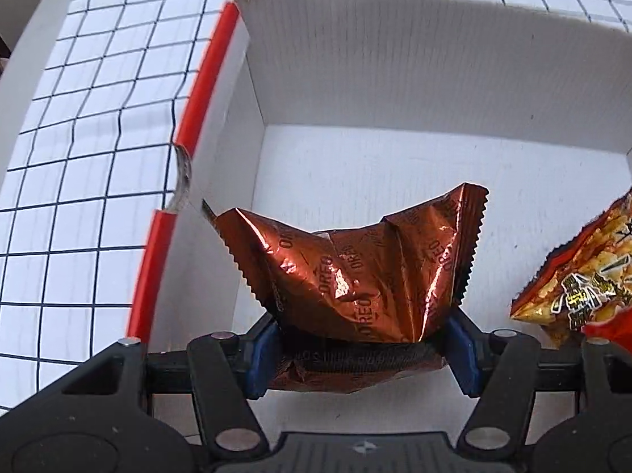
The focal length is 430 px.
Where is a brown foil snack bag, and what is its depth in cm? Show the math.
Pixel: (385, 281)
Edge pixels: (249, 284), (472, 259)
Size in the image = sqrt((472 - 249)^2 + (284 - 259)^2) = 224 px
True size ≈ 7.0 cm
Depth = focal length * true size / size in the image = 430 * 7.0 / 224 = 13.4 cm
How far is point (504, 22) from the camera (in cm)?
20.1
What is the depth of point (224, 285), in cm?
20.8
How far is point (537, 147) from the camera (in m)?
0.284
